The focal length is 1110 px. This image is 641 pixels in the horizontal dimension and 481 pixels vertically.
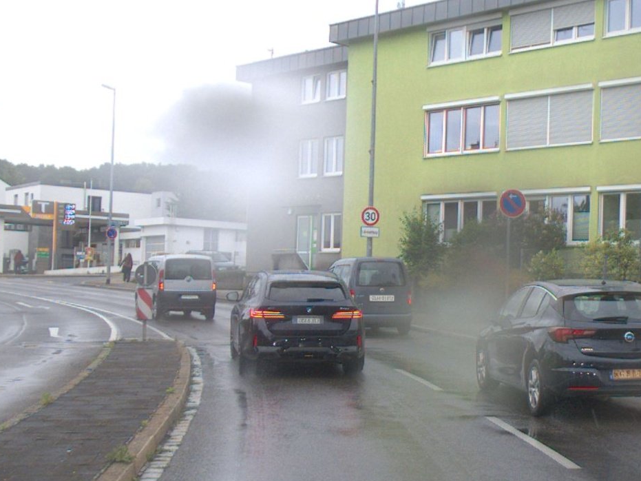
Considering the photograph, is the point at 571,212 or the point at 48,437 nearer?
the point at 48,437

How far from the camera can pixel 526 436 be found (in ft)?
34.3

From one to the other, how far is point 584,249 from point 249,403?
22.3 meters

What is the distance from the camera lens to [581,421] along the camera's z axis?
1125 centimetres

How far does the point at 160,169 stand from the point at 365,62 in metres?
23.0

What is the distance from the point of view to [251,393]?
15.5 metres

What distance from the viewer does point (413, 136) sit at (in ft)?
138

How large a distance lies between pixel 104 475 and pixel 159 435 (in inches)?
78.7

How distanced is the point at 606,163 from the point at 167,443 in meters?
27.7

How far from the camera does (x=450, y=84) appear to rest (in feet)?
134

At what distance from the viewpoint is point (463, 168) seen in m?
40.0

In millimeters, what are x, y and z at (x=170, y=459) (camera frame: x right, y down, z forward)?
(-1221, 1708, 9196)

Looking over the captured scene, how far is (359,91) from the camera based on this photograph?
44616mm

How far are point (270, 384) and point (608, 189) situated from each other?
875 inches

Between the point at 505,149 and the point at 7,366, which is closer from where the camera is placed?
the point at 7,366

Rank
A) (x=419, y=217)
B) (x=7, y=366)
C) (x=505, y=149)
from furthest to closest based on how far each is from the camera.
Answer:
(x=419, y=217) → (x=505, y=149) → (x=7, y=366)

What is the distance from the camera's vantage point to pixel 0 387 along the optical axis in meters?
15.2

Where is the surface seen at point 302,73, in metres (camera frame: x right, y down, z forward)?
(-0.77, -7.31, 51.64)

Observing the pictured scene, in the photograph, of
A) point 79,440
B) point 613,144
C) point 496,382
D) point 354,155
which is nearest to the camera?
point 79,440

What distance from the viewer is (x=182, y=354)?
18139mm

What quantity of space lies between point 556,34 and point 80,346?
69.4 feet

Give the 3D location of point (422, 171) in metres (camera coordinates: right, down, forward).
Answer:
(3.83, -2.45, 41.60)

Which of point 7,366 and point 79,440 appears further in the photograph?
point 7,366
